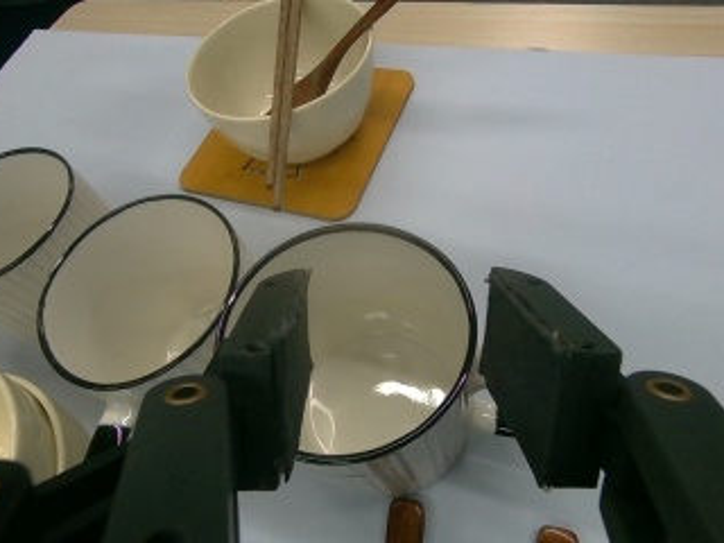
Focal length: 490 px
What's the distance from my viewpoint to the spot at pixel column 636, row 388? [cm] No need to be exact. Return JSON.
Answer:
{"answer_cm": 7}
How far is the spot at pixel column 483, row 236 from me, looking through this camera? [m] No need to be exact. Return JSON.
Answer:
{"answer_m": 0.29}
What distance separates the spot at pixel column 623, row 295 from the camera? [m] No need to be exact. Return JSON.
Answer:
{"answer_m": 0.25}
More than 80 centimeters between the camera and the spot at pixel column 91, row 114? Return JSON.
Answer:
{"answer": false}
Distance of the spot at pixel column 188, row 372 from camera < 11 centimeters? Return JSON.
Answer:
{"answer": false}
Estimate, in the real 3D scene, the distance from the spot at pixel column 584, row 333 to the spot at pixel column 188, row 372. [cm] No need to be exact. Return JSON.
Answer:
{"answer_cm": 14}
